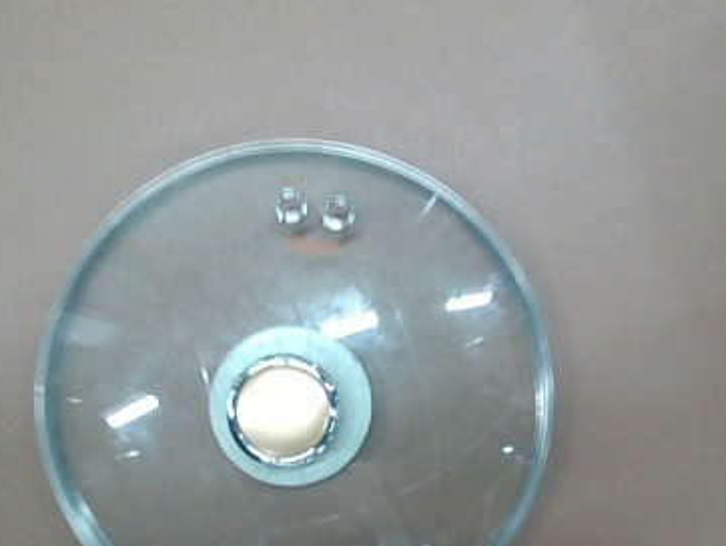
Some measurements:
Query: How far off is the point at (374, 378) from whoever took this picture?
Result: 367 millimeters
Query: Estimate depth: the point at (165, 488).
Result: 363 millimeters
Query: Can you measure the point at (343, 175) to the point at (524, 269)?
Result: 97 millimeters
